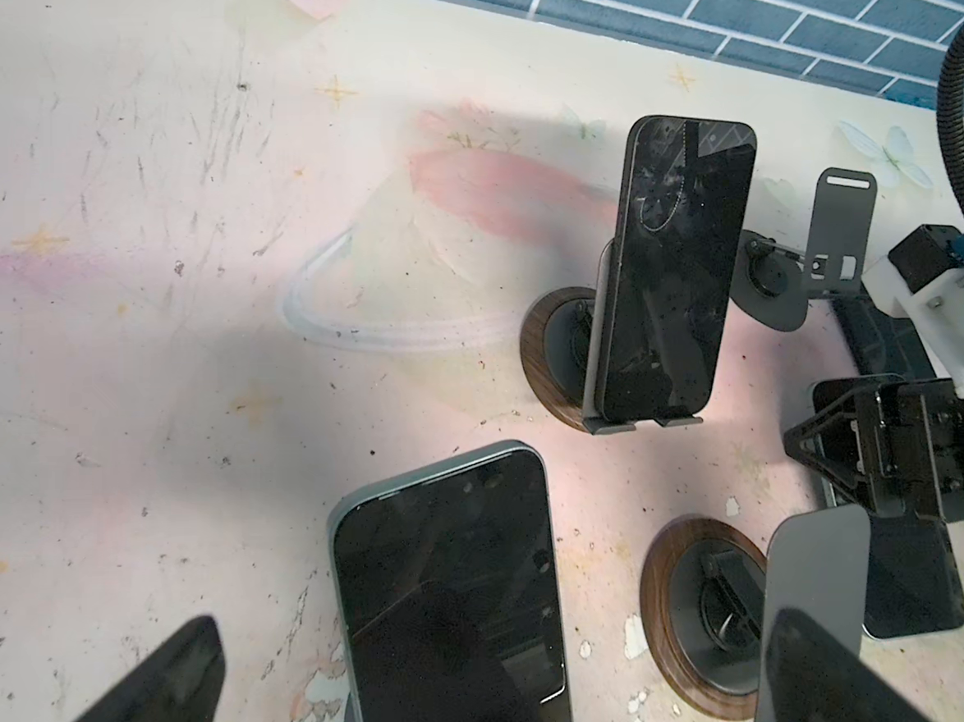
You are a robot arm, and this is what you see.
To be level with the dark stand at [837, 223], the gripper must still advance 31 centimeters.
The side of the gripper that the phone at [449, 614] is on is the left.
Lining my fingers up with the dark stand at [837, 223] takes a sideways move of 25 centimeters to the right.
The forward offset of the phone at [449, 614] from the gripper's fingertips along the approach axis is 5 centimeters.
